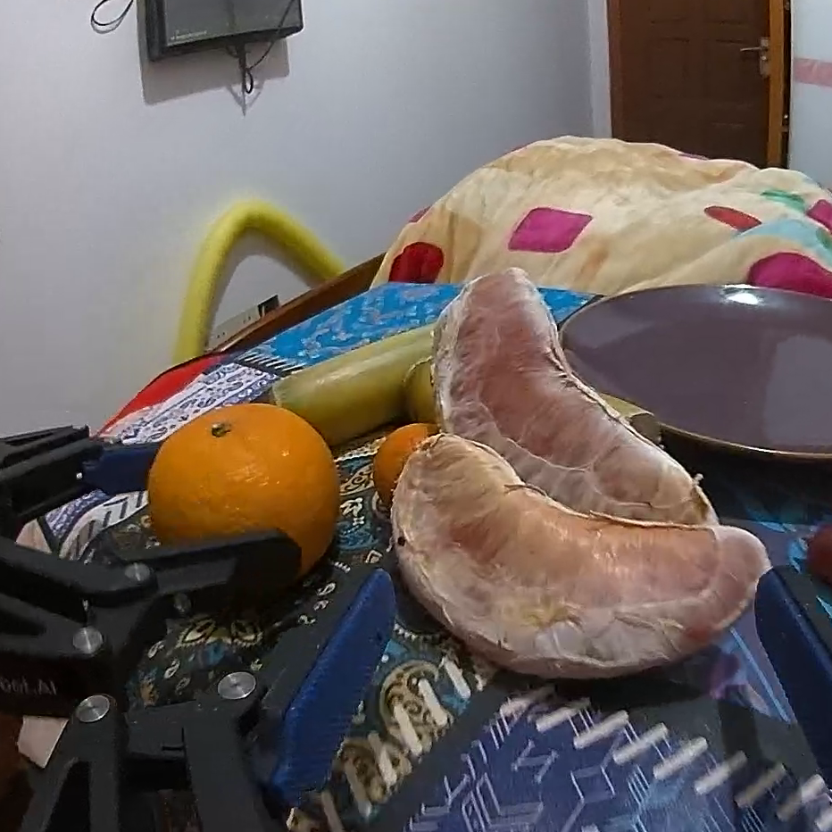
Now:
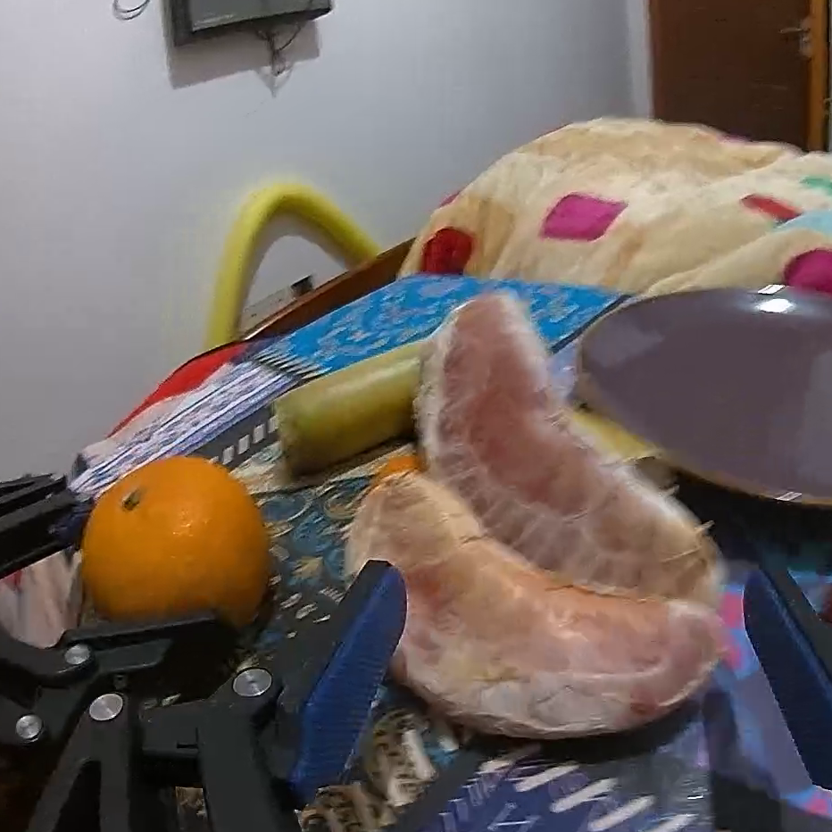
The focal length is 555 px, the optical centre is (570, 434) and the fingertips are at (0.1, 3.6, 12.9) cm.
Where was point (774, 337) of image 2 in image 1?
[746, 324]
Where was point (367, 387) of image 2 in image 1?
[360, 374]
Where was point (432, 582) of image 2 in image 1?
[479, 534]
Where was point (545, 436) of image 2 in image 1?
[553, 392]
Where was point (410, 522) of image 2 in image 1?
[452, 480]
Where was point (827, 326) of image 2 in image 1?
[795, 315]
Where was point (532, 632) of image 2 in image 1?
[580, 572]
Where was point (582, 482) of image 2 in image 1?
[588, 434]
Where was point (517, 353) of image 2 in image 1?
[527, 319]
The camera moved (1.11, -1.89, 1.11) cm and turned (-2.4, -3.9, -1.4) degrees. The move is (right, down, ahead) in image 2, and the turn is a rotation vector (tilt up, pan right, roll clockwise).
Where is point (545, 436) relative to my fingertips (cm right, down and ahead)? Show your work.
Match in image 1: (553, 392)
Lens distortion: small
Corrected for the turn = (553, 392) rotated by (2.4, 3.9, 1.4) degrees = (592, 369)
Parallax in y = 369 − 436 = -67 px
Pixels from centre = 369 − 434 = -65 px
Depth = (focal length × move down − pixels from centre × move ahead) ÷ parallax = (555 × (-1.89) − (-65) × 1.11) ÷ (-67) = (-1048.95 − (-72.15)) ÷ (-67) = -976.8 ÷ (-67) = 14.6 cm
Right of the camera = (x − centre x) × depth ÷ focal length = (545 − 570) × 14.6 ÷ 555 = -0.7 cm
Down from the camera = (y − centre y) × depth ÷ focal length = (436 − 434) × 14.6 ÷ 555 = 0.1 cm
Offset = (right, down, depth) − fingertips = (-0.7, 0.1, 14.6) − (0.1, 3.6, 12.9) = (-0.8, -3.5, 1.7) cm
Between the fingers? no
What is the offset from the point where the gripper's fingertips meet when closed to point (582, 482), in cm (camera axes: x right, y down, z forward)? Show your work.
Match in image 1: (588, 434)
Lens distortion: small
Corrected for the turn = (588, 434) rotated by (2.4, 3.9, 1.4) degrees = (626, 412)
Parallax in y = 412 − 482 = -70 px
Pixels from centre = 412 − 434 = -22 px
Depth = (focal length × move down − pixels from centre × move ahead) ÷ parallax = (555 × (-1.89) − (-22) × 1.11) ÷ (-70) = (-1048.95 − (-24.42)) ÷ (-70) = -1024.53 ÷ (-70) = 14.6 cm
Right of the camera = (x − centre x) × depth ÷ focal length = (582 − 570) × 14.6 ÷ 555 = 0.3 cm
Down from the camera = (y − centre y) × depth ÷ focal length = (482 − 434) × 14.6 ÷ 555 = 1.3 cm
Offset = (right, down, depth) − fingertips = (0.3, 1.3, 14.6) − (0.1, 3.6, 12.9) = (0.2, -2.3, 1.7) cm
Between the fingers? no
